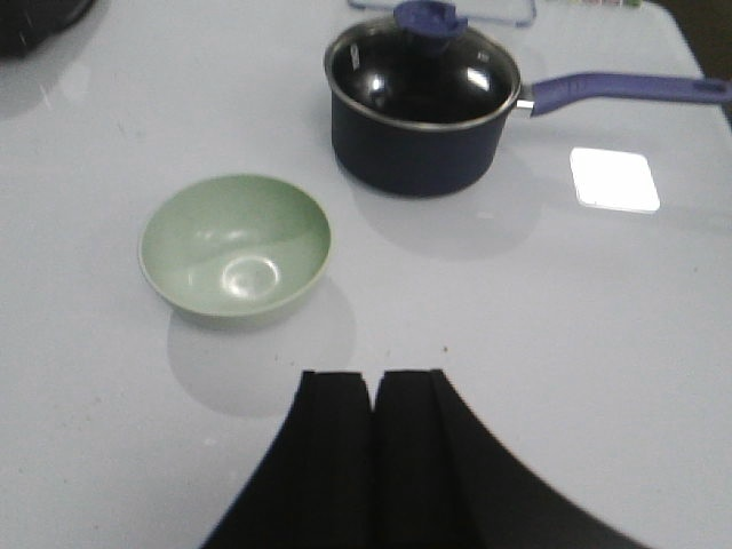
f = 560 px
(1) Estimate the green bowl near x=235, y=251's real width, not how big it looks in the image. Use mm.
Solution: Approximately 134 mm
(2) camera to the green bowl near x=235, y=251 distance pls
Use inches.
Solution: Approximately 18.4 in
